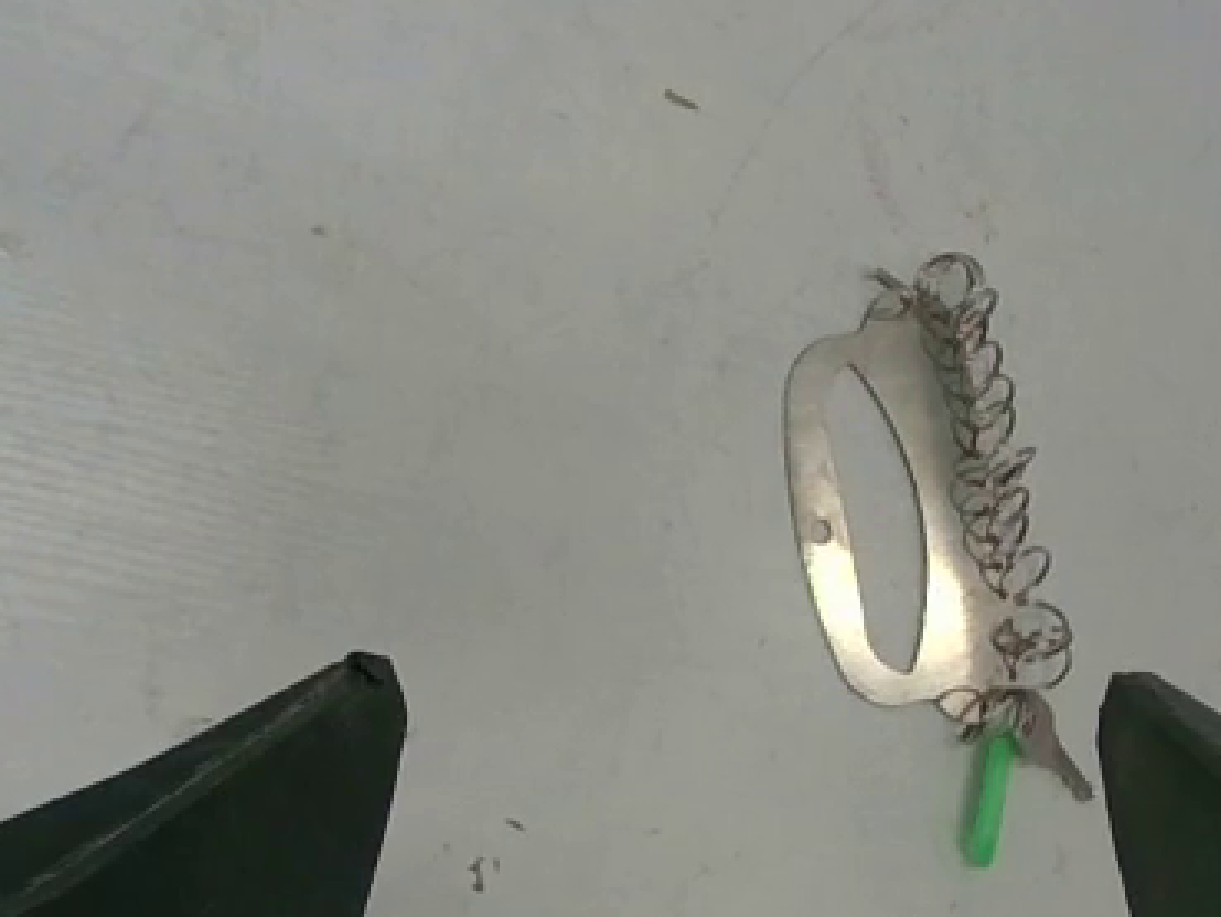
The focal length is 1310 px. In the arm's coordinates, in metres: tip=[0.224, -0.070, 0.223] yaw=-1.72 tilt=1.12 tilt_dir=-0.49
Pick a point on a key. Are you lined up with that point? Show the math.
Key: at (1053, 756)
Where the gripper would land if lowered straight down: (286, 694)
Error right in the picture ≈ 0.265 m
Error up in the picture ≈ -0.017 m
Picture right, in the arm's axes = (cos(yaw), sin(yaw)) = (cos(-1.72), sin(-1.72)) = (-0.149, -0.989)
Picture up, in the arm's axes = (-sin(yaw), cos(yaw)) = (0.989, -0.149)
Move = error right × picture right + error up × picture up = 0.265 × (-0.149, -0.989) + (-0.017) × (0.989, -0.149) = (-0.056, -0.260) m
Target = tip + move = (0.224, -0.070) + (-0.056, -0.260) = (0.168, -0.330) m
Distance to move = √((-0.056)² + (-0.260)²) = 0.266 m
Lined up (within 0.02 m)? 0.266 ≥ 0.02, so no
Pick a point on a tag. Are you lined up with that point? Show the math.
Tag: at (984, 806)
Where the gripper would land if lowered straight down: (286, 694)
Error right in the picture ≈ 0.229 m
Error up in the picture ≈ -0.033 m
Picture right, in the arm's axes = (cos(yaw), sin(yaw)) = (cos(-1.72), sin(-1.72)) = (-0.149, -0.989)
Picture up, in the arm's axes = (-sin(yaw), cos(yaw)) = (0.989, -0.149)
Move = error right × picture right + error up × picture up = 0.229 × (-0.149, -0.989) + (-0.033) × (0.989, -0.149) = (-0.067, -0.222) m
Target = tip + move = (0.224, -0.070) + (-0.067, -0.222) = (0.157, -0.292) m
Distance to move = √((-0.067)² + (-0.222)²) = 0.232 m
Lined up (within 0.02 m)? 0.232 ≥ 0.02, so no
